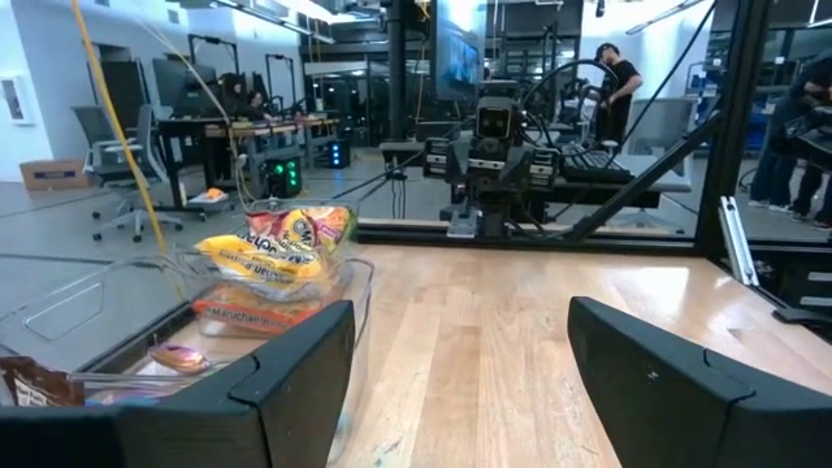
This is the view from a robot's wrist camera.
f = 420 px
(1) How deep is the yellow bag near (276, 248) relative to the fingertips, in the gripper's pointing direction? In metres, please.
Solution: 0.331 m
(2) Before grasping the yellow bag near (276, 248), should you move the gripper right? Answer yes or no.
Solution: no
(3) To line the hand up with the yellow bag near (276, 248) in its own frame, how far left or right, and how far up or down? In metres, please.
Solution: left by 0.168 m, then down by 0.113 m
